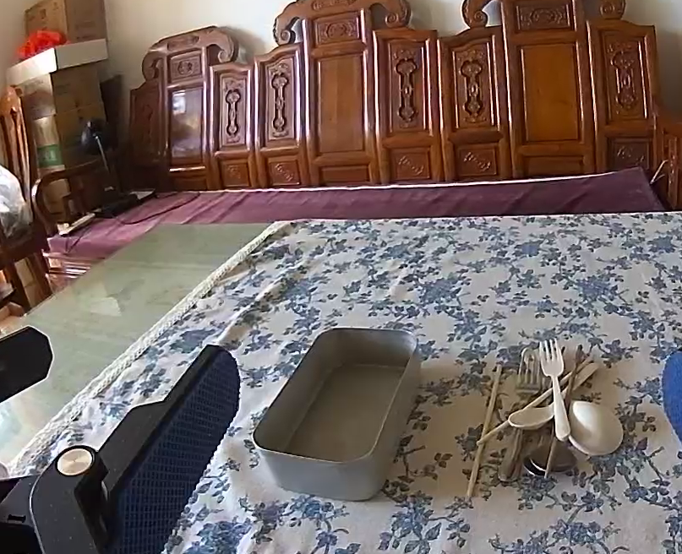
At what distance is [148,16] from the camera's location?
2.000 m

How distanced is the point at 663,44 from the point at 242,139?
5.063 feet

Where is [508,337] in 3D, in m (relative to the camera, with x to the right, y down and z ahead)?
(0.207, 0.079, 0.628)

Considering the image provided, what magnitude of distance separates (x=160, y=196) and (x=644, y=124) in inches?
71.40

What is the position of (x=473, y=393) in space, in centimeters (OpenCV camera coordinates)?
(14.1, 13.0, 54.9)

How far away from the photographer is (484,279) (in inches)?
30.42

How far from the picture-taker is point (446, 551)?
0.378m

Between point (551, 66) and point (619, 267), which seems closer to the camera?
point (619, 267)

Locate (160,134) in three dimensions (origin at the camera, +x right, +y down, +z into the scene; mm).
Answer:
(-799, -580, 2104)

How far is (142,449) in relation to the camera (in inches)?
3.59

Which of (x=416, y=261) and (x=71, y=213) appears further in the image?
(x=71, y=213)

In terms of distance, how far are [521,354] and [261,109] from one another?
155.8 centimetres

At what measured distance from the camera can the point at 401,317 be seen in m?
0.721

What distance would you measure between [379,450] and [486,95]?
4.457 feet

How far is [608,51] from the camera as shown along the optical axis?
131.6 cm

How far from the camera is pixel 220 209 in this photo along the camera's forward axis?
1.748m

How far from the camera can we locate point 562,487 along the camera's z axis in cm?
40.3

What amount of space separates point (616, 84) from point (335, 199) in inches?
37.36

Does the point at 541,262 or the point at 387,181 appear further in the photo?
the point at 387,181

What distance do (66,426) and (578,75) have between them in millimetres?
1559

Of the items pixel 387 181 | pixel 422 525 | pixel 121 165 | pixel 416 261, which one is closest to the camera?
pixel 422 525

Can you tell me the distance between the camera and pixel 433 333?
2.206 ft

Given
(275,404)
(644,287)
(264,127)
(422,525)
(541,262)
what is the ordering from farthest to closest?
(264,127), (541,262), (644,287), (275,404), (422,525)
